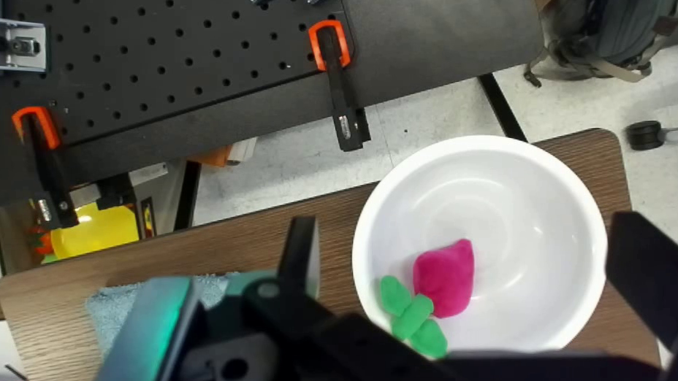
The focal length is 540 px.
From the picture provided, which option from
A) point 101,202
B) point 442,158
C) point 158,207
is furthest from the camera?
point 158,207

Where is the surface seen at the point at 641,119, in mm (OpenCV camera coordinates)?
(661, -155, 1125)

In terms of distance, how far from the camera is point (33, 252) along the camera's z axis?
50.60 inches

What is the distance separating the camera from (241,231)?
0.541 metres

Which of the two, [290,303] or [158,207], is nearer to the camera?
[290,303]

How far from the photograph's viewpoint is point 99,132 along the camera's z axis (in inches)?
20.17

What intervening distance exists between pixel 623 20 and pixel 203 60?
73.7 cm

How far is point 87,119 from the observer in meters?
0.512

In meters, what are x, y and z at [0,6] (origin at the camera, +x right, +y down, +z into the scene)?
(-0.306, -0.167, 0.505)

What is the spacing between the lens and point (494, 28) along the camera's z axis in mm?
455

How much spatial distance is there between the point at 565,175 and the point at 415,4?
0.636ft

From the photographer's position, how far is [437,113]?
121.2 centimetres

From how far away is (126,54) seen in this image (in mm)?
496

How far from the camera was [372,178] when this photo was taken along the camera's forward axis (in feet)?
4.134

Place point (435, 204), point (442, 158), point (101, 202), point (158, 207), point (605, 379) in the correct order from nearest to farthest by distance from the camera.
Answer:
point (605, 379) < point (442, 158) < point (435, 204) < point (101, 202) < point (158, 207)

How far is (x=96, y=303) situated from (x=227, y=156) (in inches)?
27.57

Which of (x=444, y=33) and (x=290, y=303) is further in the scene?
(x=444, y=33)

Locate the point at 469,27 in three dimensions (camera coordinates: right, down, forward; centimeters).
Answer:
(11.4, -14.2, 45.6)

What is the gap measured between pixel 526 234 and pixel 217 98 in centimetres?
31.2

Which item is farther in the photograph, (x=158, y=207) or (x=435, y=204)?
(x=158, y=207)

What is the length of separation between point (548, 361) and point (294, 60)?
0.414m

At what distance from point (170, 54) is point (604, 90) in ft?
3.204

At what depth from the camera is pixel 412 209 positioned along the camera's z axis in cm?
49.9
